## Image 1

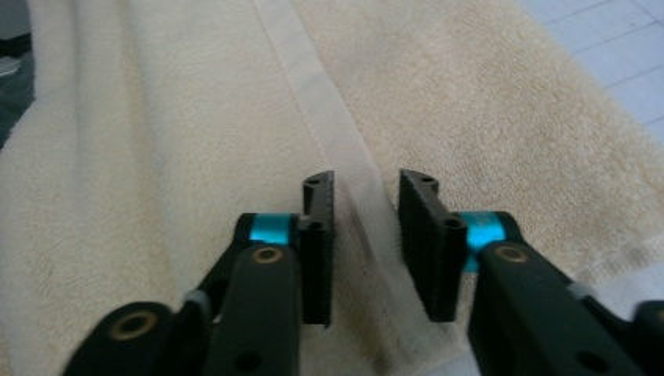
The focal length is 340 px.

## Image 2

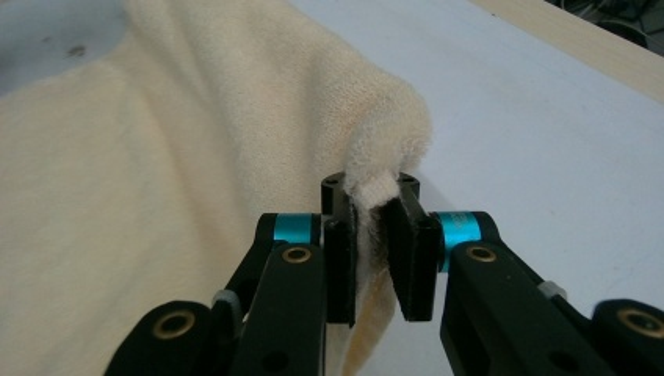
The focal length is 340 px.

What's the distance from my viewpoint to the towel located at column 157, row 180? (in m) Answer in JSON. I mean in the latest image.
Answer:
{"result_m": 0.234}
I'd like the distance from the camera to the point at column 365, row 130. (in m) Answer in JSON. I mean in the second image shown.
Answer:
{"result_m": 0.130}
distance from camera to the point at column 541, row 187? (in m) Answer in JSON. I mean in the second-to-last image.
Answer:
{"result_m": 0.095}
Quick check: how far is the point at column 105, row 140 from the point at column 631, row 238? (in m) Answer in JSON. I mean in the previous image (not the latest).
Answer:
{"result_m": 0.190}
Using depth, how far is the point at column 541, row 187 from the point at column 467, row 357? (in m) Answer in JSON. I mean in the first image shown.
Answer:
{"result_m": 0.051}
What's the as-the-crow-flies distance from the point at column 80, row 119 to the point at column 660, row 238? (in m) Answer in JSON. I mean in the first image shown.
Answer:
{"result_m": 0.224}
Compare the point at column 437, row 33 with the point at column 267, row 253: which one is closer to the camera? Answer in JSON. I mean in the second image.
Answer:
{"result": "point at column 267, row 253"}
